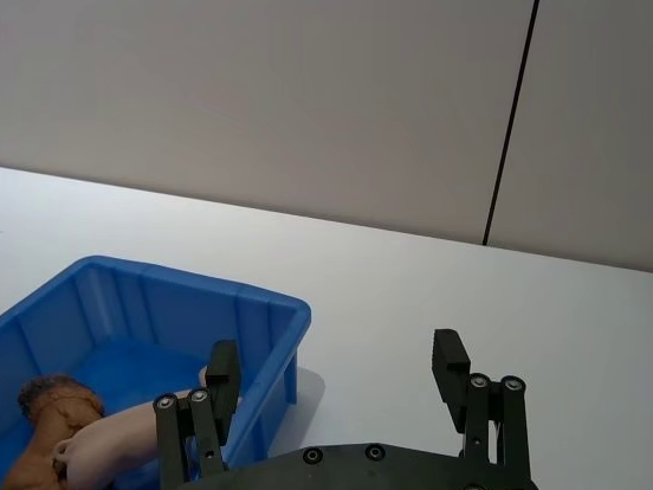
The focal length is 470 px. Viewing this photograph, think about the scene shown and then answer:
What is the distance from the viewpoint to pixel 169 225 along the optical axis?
51.3 centimetres

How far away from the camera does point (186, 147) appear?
0.54 m

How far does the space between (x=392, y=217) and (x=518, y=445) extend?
396 millimetres

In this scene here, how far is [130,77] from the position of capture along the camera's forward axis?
0.52 metres

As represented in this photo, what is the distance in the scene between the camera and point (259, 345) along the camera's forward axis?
0.32 metres

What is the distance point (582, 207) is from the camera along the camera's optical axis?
452 mm

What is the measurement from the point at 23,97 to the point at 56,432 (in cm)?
48.5

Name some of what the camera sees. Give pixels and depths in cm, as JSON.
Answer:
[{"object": "box", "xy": [182, 283], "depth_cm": 31.4}]

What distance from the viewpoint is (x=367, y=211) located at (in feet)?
1.71

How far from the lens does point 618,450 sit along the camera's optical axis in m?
0.29

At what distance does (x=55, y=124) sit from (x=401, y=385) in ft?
1.74

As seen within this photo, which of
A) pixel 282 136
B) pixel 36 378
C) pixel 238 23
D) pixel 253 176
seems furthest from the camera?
pixel 253 176

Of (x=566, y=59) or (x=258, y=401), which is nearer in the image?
(x=258, y=401)

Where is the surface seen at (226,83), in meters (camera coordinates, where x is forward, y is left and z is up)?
(0.492, 0.107, 0.173)

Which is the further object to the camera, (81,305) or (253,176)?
(253,176)

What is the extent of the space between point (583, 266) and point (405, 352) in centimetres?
22.4

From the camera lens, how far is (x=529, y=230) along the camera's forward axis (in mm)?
479

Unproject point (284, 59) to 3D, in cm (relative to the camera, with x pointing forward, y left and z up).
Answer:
(46.3, 4.2, 18.7)
